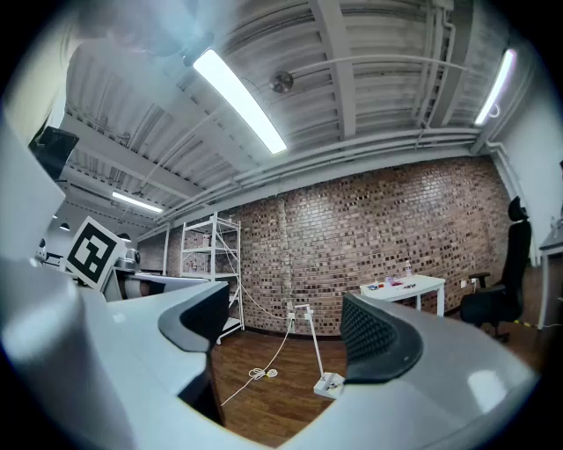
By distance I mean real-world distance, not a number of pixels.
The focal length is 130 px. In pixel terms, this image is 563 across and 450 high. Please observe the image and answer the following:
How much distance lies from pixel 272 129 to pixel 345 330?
1.479 metres

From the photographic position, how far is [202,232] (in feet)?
8.374

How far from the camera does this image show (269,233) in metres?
2.209

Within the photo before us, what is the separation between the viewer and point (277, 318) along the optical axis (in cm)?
174.9

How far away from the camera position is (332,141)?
1956 millimetres

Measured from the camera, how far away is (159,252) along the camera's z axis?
3565mm

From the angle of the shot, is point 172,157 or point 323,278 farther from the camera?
point 172,157

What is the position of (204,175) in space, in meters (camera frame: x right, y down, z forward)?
(-1.660, -0.959, 2.531)

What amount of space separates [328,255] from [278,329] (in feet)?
4.493

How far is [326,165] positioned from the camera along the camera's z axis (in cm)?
212.0

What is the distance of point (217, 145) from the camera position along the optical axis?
1612 mm

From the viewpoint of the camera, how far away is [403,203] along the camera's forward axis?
1.502 meters

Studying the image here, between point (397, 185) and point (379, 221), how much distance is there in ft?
2.153

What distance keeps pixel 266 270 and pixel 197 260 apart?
5.917ft

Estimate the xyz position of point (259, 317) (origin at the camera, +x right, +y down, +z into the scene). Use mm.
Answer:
(-359, 1581, 1850)

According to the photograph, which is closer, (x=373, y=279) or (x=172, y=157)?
(x=373, y=279)

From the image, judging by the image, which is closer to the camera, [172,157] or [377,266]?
[377,266]
